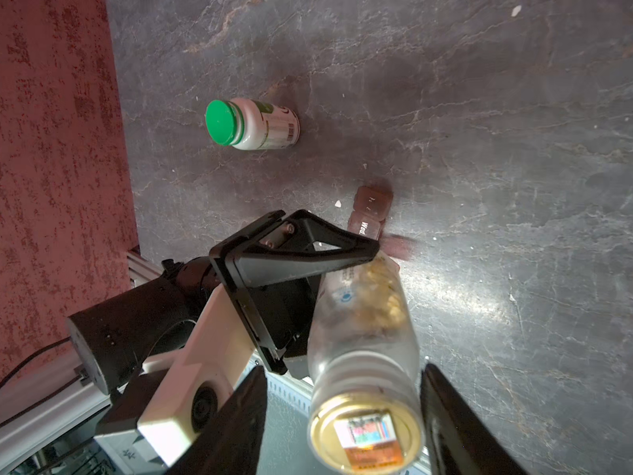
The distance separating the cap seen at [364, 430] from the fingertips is 0.016 meters.
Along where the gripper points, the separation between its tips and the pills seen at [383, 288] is 0.046 meters.
